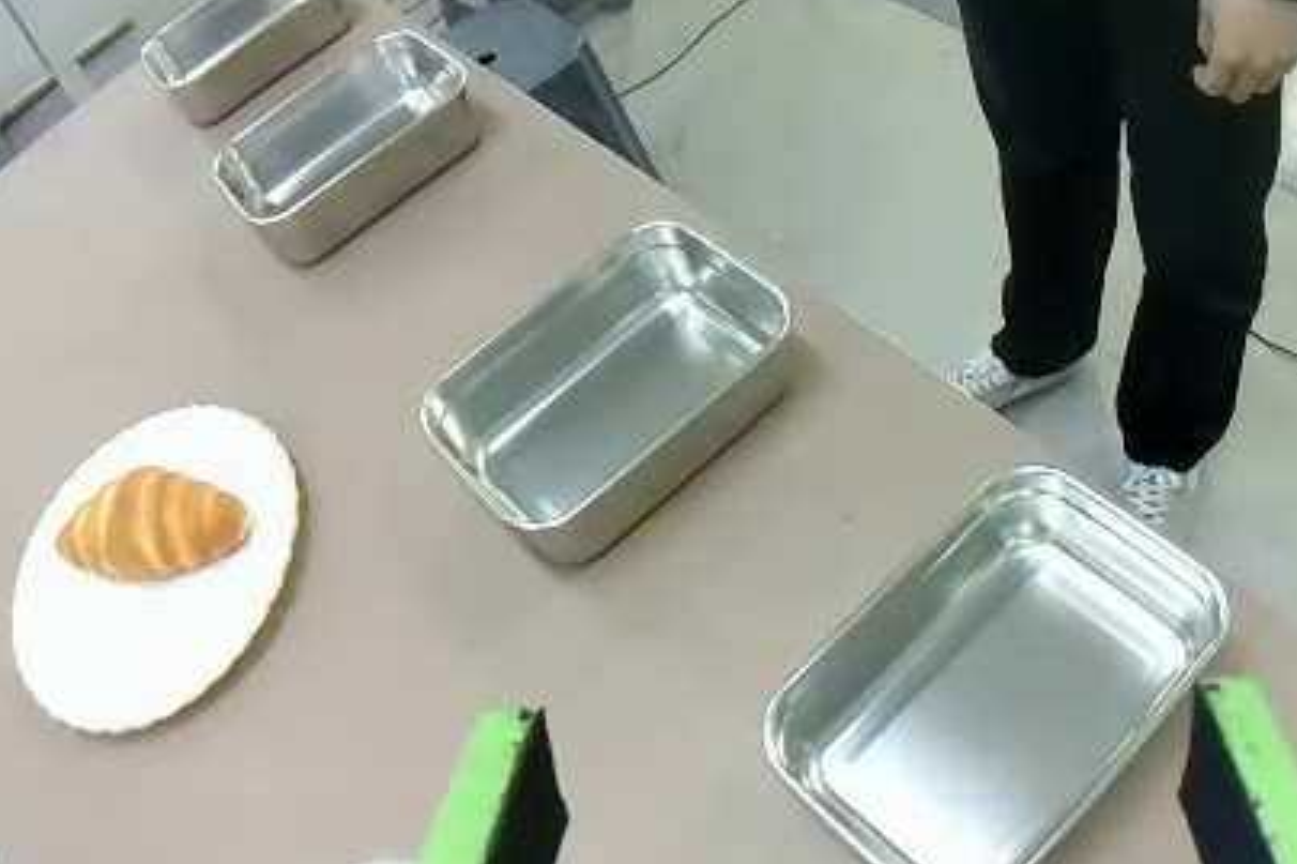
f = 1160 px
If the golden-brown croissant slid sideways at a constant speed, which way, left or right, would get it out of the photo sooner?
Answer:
left
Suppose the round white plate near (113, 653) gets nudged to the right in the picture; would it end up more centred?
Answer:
yes
